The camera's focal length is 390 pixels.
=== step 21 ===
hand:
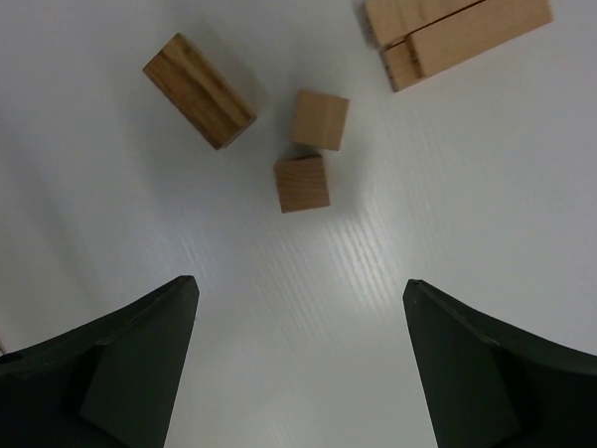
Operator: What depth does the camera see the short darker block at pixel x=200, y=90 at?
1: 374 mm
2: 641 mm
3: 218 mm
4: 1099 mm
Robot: 3
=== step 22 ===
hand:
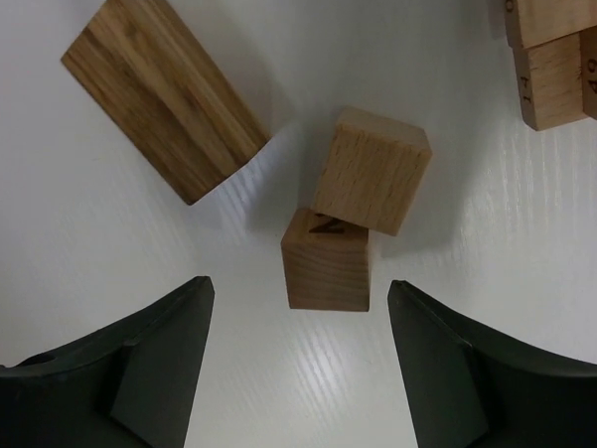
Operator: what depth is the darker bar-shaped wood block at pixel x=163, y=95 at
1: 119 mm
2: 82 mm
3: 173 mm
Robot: 1
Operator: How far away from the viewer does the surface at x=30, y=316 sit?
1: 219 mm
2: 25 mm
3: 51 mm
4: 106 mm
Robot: 1
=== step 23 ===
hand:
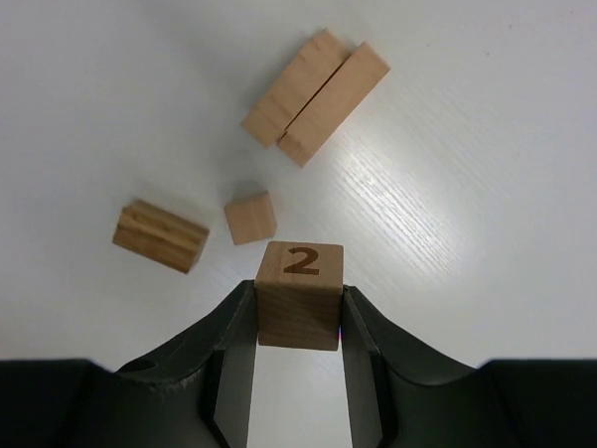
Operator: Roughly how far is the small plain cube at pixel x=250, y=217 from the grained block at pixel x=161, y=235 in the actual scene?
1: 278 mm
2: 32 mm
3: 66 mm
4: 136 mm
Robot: 3
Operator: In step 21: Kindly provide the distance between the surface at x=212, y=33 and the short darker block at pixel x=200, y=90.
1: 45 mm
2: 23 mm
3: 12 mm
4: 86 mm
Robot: 1
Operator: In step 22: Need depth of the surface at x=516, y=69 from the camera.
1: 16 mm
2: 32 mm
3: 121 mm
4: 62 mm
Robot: 3
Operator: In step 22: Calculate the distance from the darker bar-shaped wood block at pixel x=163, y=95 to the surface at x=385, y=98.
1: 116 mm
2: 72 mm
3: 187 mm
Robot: 2
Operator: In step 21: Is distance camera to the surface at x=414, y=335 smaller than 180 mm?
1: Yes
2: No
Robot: 1
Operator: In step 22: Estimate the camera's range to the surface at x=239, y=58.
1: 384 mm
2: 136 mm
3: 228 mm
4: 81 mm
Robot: 2
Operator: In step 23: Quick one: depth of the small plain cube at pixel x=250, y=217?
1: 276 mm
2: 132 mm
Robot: 1
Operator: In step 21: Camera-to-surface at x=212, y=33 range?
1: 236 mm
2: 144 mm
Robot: 1
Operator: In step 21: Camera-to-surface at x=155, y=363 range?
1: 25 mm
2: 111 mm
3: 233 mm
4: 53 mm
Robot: 2
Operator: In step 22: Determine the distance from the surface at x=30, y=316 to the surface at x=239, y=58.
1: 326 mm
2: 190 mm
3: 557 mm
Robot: 2
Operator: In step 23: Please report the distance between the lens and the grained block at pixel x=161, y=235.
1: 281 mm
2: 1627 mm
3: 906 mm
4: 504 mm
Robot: 1
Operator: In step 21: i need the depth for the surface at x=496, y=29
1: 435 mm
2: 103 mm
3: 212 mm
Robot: 3
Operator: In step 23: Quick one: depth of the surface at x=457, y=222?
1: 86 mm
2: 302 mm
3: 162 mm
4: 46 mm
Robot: 2
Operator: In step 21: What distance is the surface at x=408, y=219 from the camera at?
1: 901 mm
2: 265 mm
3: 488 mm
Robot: 2
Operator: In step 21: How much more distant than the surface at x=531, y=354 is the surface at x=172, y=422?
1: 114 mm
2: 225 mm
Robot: 2
